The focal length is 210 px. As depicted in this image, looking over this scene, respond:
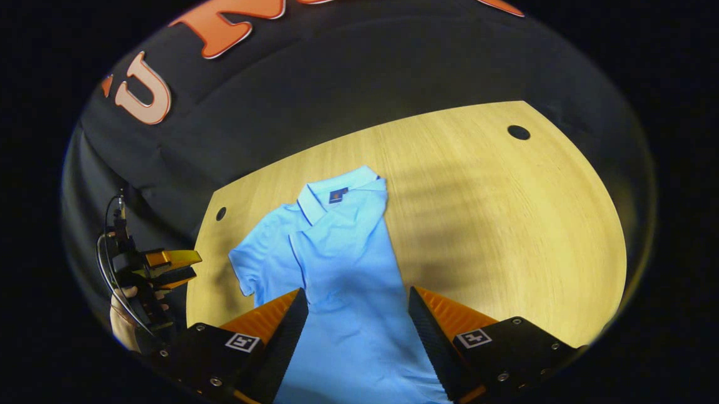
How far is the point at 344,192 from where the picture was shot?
0.39 metres

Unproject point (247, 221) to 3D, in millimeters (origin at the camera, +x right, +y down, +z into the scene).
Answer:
(-293, 55, 466)

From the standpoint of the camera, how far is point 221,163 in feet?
1.68

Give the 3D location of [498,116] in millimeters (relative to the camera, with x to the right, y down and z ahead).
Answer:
(341, -240, 360)

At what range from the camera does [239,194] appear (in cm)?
56.5

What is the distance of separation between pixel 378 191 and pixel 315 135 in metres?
0.27

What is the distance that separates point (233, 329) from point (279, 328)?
0.090 ft

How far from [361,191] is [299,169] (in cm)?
24.2

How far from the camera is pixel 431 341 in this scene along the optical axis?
7.9 cm

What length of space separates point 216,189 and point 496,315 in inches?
35.20

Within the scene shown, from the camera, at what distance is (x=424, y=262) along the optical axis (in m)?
0.26

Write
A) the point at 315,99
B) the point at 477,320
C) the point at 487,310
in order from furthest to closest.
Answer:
the point at 315,99 → the point at 487,310 → the point at 477,320

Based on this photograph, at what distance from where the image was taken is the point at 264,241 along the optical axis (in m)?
0.40

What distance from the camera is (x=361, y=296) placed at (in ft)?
0.82

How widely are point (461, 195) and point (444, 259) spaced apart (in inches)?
4.73

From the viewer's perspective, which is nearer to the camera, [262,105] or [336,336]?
[336,336]

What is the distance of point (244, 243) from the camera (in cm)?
41.6

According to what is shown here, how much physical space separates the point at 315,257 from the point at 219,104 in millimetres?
429

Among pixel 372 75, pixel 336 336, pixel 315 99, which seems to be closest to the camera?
pixel 336 336

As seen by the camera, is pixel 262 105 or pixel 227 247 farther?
pixel 227 247

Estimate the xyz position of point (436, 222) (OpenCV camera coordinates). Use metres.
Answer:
(0.117, 0.034, 0.284)

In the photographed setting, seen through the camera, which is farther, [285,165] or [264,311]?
[285,165]

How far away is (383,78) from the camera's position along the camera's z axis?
32.2 centimetres
